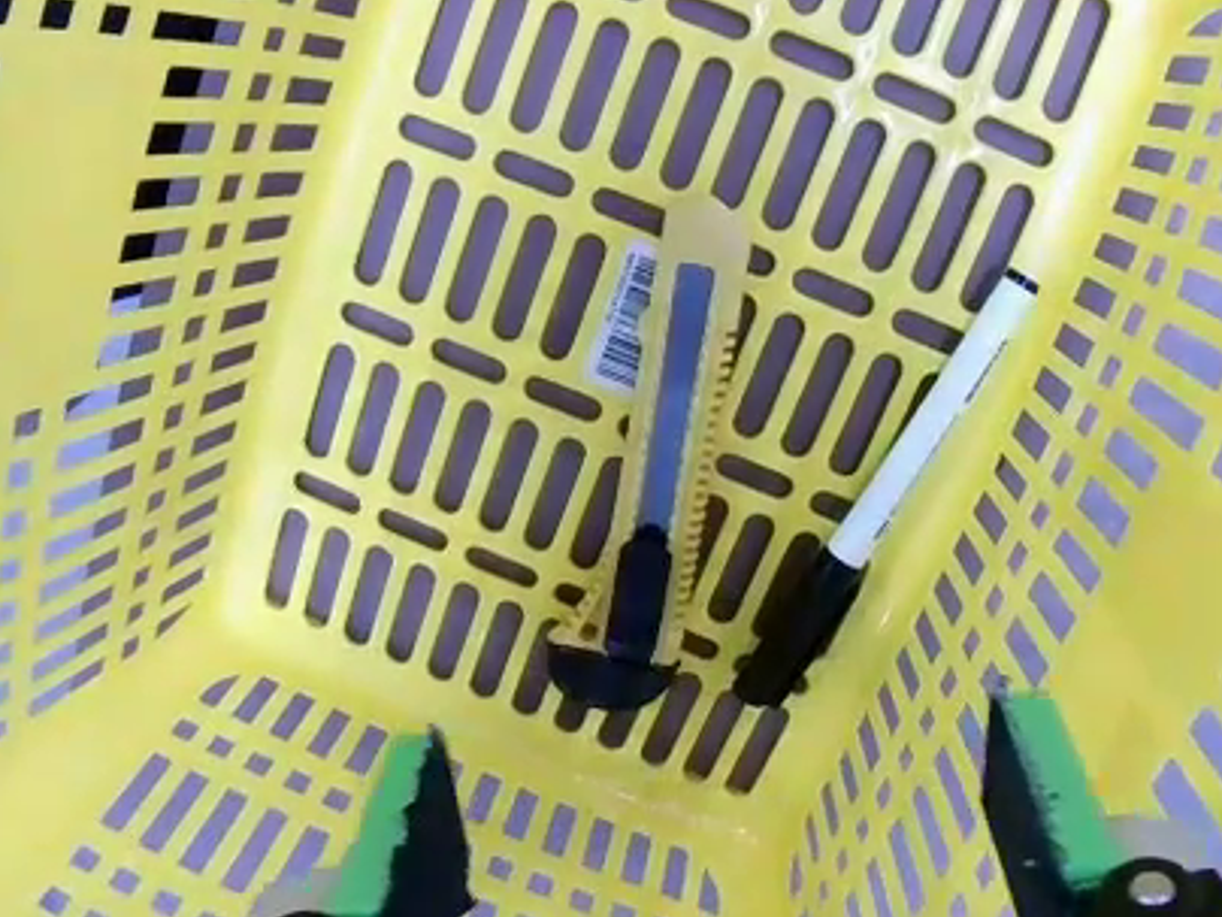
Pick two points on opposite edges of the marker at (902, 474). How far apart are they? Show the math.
Actual size ≈ 13.6 cm
Edge pixels: (751, 701), (1030, 283)
Size in the image = √((1030 - 751)² + (701 - 283)²) = 503 px
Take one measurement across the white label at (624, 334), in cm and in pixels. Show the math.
Actual size ≈ 3.9 cm
Edge pixels: (608, 388), (652, 247)
Size in the image = √((652 - 608)² + (388 - 247)²) = 148 px
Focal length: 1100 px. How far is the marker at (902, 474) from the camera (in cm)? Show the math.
Depth = focal length · actual size / size in the image = 1100 · 13.6 / 503 = 29.7 cm
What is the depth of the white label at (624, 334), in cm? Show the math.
Depth = focal length · actual size / size in the image = 1100 · 3.9 / 148 = 29.0 cm
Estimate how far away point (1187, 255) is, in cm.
20.7
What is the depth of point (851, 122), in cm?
26.3
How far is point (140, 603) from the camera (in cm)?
27.3
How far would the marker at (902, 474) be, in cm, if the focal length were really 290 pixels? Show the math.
Depth = focal length · actual size / size in the image = 290 · 13.6 / 503 = 7.8 cm
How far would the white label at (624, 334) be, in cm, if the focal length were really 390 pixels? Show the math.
Depth = focal length · actual size / size in the image = 390 · 3.9 / 148 = 10.3 cm
